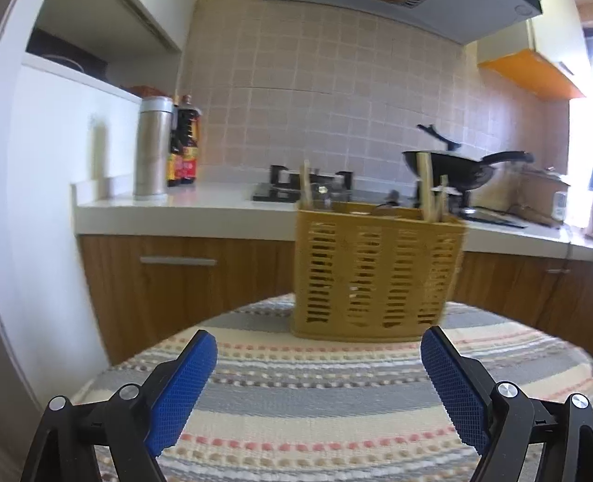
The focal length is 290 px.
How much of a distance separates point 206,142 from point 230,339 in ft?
2.725

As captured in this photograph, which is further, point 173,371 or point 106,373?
point 106,373

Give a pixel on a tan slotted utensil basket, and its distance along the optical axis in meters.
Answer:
[377,270], 0.278 meters

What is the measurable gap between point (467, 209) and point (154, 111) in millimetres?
831

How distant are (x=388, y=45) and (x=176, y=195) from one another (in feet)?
3.170

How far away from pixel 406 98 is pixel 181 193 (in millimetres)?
891

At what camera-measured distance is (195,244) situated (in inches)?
18.06

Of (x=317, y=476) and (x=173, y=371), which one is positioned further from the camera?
(x=317, y=476)

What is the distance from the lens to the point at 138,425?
2.24 inches

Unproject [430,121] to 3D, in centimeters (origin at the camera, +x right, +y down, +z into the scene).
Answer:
(52.7, -49.0, 99.7)

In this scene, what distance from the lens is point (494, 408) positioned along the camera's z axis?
0.184 feet

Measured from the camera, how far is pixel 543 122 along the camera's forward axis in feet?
3.335

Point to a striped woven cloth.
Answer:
[320, 413]

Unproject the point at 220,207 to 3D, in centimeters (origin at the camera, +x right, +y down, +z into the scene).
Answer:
(-11.9, -5.3, 44.0)

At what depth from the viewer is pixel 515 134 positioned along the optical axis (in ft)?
3.379

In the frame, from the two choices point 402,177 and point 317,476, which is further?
point 402,177

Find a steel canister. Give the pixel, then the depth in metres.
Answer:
[151, 147], 0.469 metres

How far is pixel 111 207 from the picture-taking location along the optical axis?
1.379 feet

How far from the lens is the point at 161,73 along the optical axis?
2.717ft

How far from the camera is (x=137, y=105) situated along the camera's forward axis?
615 mm
